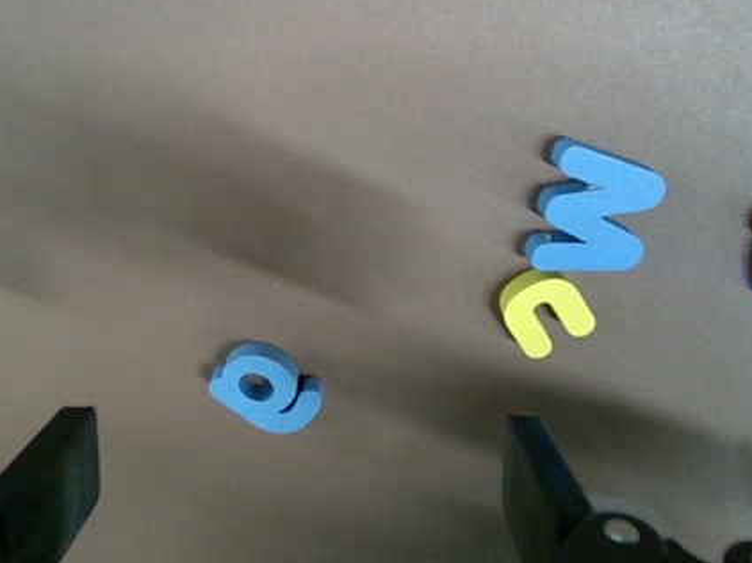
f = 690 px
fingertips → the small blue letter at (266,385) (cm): 6.0
